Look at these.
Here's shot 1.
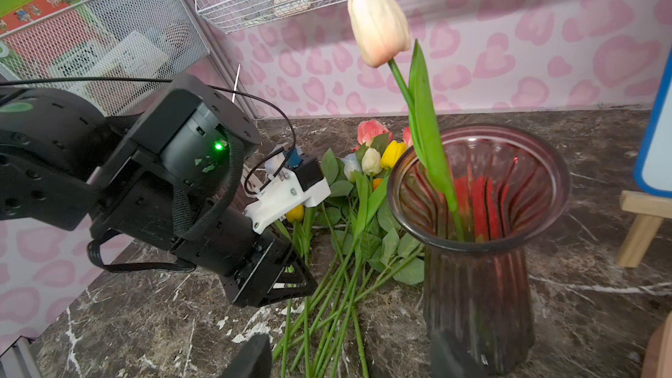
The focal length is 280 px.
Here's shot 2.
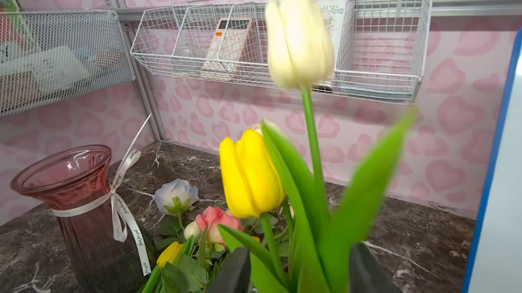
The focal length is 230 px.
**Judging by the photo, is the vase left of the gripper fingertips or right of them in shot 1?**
right

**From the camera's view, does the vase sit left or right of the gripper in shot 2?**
left

